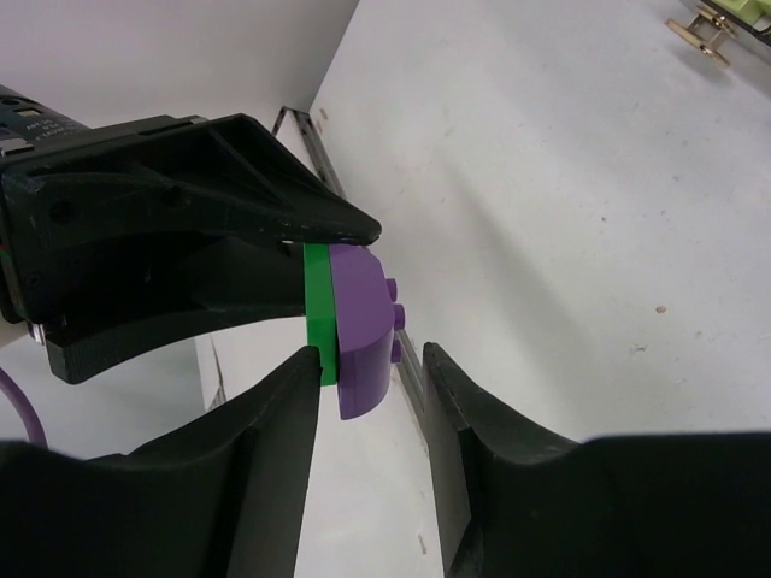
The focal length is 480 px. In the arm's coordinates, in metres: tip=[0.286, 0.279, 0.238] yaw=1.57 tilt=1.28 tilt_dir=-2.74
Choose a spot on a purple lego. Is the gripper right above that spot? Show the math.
Purple lego: at (370, 318)
Where the gripper would land: (382, 354)
Error right in the image ~ -0.001 m
Error up in the image ~ 0.011 m
Image right, in the arm's axes = (cos(yaw), sin(yaw)) = (cos(1.57), sin(1.57)) = (0.001, 1.000)
Image up, in the arm's axes = (-sin(yaw), cos(yaw)) = (-1.000, 0.001)
Move = error right * image right + error up * image up = -0.001 * (0.001, 1.000) + 0.011 * (-1.000, 0.001) = (-0.011, -0.001) m
Target = tip + move = (0.286, 0.279) + (-0.011, -0.001) = (0.275, 0.278) m
Distance to move = sqrt((-0.011)**2 + (-0.001)**2) = 0.011 m
Lined up (within 0.02 m)? 0.011 < 0.02, so yes
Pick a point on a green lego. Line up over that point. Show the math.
Green lego: at (319, 292)
Where the gripper would land: (382, 354)
Error right in the image ~ -0.018 m
Error up in the image ~ 0.022 m
Image right, in the arm's axes = (cos(yaw), sin(yaw)) = (cos(1.57), sin(1.57)) = (0.001, 1.000)
Image up, in the arm's axes = (-sin(yaw), cos(yaw)) = (-1.000, 0.001)
Move = error right * image right + error up * image up = -0.018 * (0.001, 1.000) + 0.022 * (-1.000, 0.001) = (-0.022, -0.018) m
Target = tip + move = (0.286, 0.279) + (-0.022, -0.018) = (0.264, 0.261) m
Distance to move = sqrt((-0.022)**2 + (-0.018)**2) = 0.028 m
Lined up before the move (within 0.02 m)? 0.028 >= 0.02, so no
